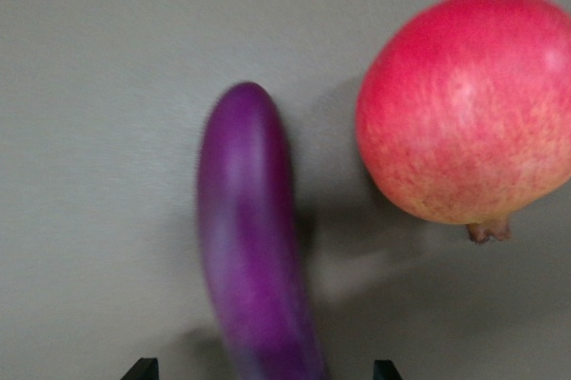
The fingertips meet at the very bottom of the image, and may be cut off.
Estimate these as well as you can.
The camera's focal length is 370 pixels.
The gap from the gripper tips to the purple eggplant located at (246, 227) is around 6.8 centimeters.
